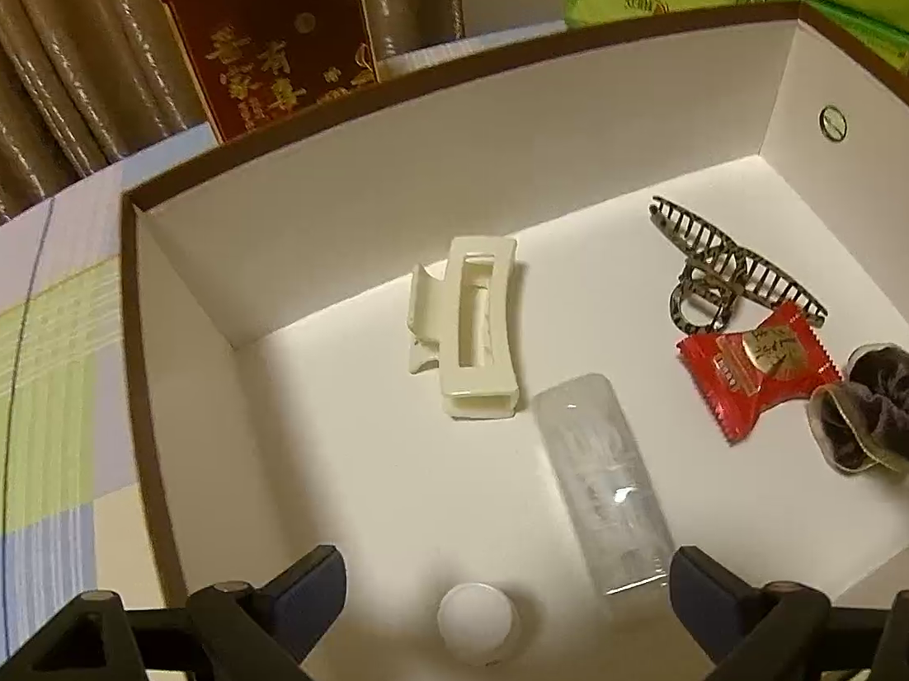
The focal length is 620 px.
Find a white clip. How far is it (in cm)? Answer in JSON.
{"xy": [468, 299], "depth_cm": 25.9}
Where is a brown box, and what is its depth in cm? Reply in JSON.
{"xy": [266, 9], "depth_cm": 22.6}
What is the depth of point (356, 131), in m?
0.209
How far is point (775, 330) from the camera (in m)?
0.247
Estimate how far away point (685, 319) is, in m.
0.275
